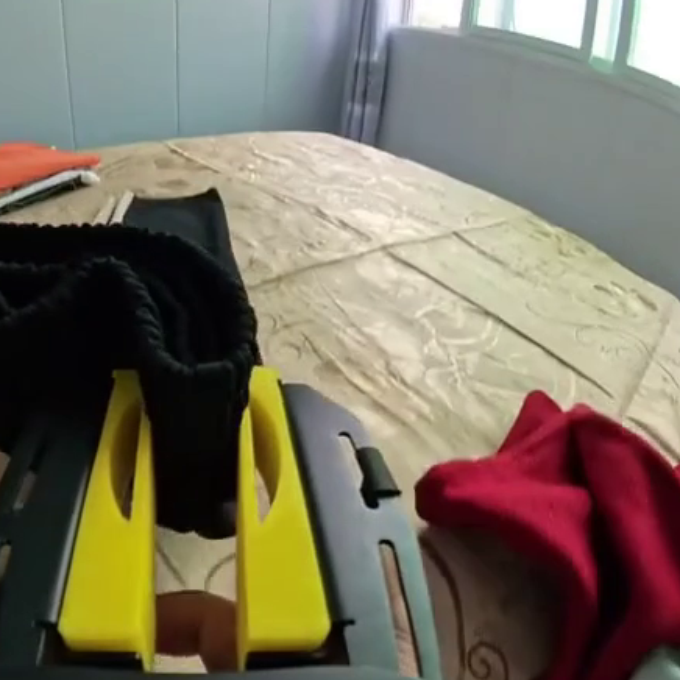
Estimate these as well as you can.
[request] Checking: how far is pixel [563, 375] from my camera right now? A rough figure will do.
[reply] 0.91 m.
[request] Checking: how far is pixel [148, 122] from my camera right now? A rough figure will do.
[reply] 2.64 m.
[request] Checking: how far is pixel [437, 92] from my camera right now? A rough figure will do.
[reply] 2.94 m.
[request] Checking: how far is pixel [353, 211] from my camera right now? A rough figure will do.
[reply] 1.48 m.
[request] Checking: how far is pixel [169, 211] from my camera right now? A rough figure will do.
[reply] 1.24 m.
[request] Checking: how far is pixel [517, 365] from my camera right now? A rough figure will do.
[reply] 0.90 m.
